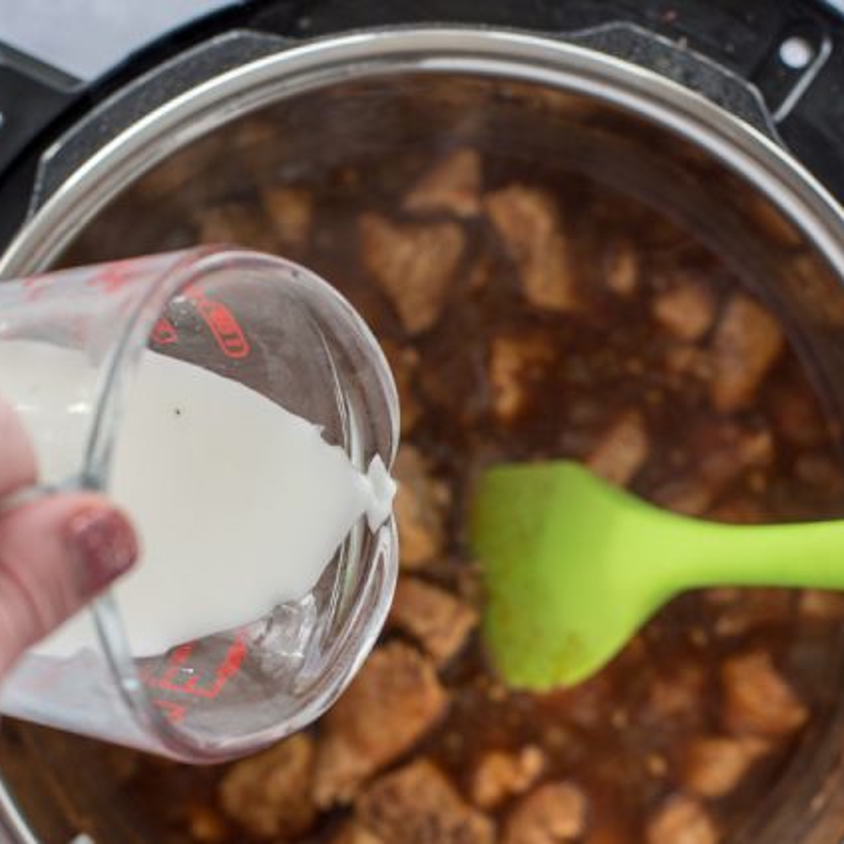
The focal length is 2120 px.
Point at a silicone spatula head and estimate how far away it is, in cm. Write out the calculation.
Location: (556, 572)
Endpoints: (546, 462), (568, 683)
Size in pixels = √((568 − 546)² + (683 − 462)²) = 222 px
True size ≈ 5.6 cm
Distance from the camera = focal length × true size ÷ size in pixels = 2120 × 5.6 ÷ 222 = 53.5 cm
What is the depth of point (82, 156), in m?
0.473
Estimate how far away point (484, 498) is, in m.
0.549
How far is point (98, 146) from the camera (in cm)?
47.3
